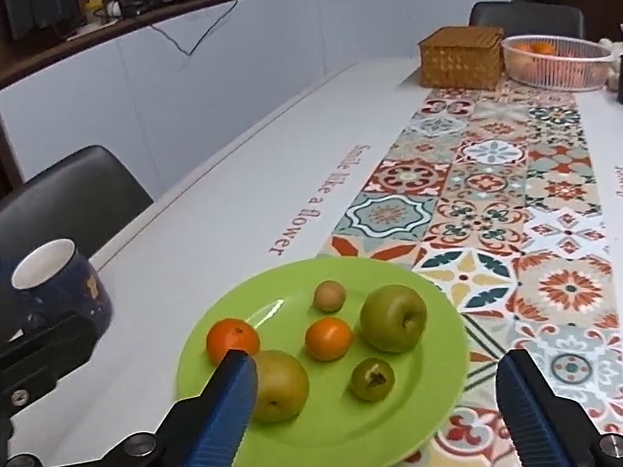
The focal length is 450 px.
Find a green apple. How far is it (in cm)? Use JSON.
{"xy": [393, 318], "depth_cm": 31.5}
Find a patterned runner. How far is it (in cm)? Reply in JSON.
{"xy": [485, 200], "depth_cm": 51.8}
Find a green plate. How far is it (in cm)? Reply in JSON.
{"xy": [406, 434], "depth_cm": 26.3}
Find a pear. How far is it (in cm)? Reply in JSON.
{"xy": [278, 386], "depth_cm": 27.2}
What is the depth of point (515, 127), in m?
0.700
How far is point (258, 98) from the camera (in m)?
1.597
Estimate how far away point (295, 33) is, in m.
1.775
